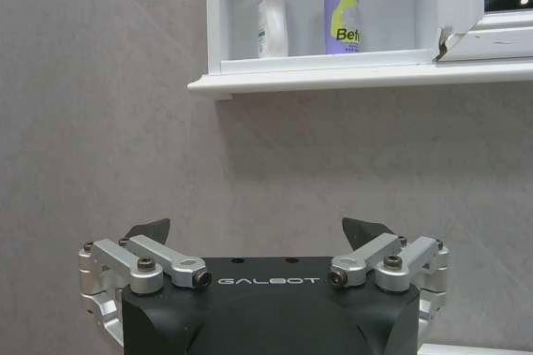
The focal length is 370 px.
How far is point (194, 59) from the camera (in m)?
0.589
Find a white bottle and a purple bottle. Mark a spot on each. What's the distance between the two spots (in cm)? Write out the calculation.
White bottle: at (272, 33), depth ≈ 48.7 cm
Purple bottle: at (341, 0), depth ≈ 46.9 cm
Offset in the image plane ≈ 9.5 cm
Depth offset = 48.7 - 46.9 = 1.8 cm
Straight-line distance = sqrt(offset in the image plane^2 + depth offset^2) = sqrt(9.5^2 + 1.8^2) = 9.7 cm
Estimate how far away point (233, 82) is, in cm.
45.0
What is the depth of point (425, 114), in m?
0.520
